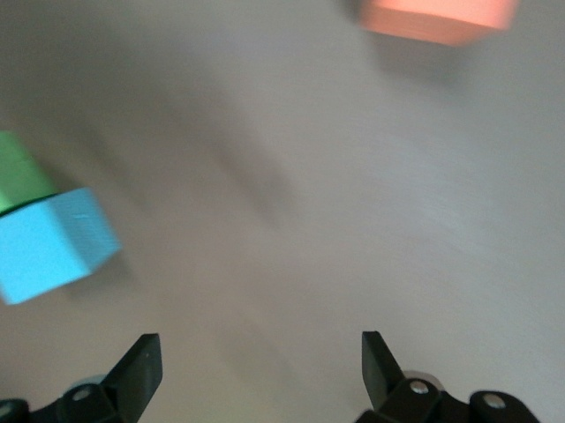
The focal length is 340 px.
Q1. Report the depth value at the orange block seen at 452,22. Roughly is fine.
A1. Depth: 19 cm.

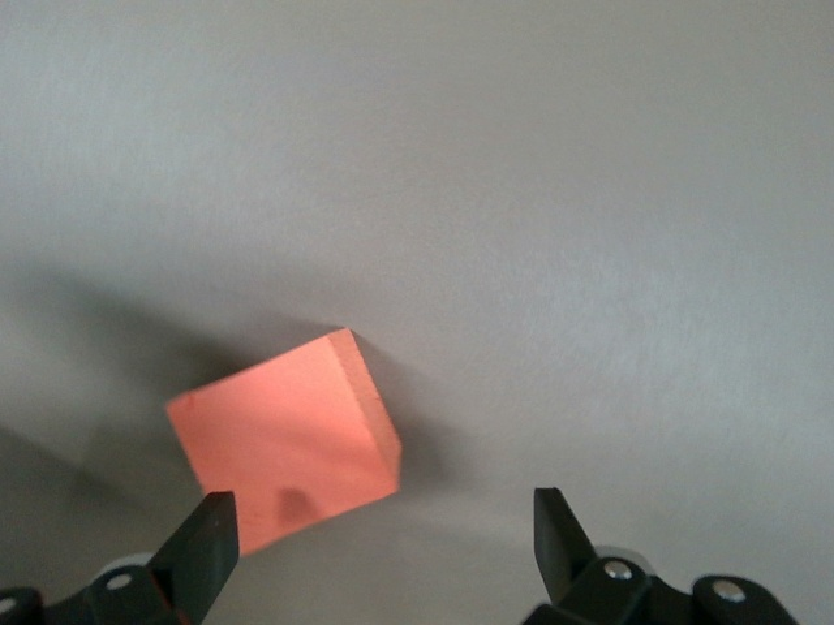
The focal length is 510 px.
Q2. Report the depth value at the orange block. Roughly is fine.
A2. Depth: 17 cm.

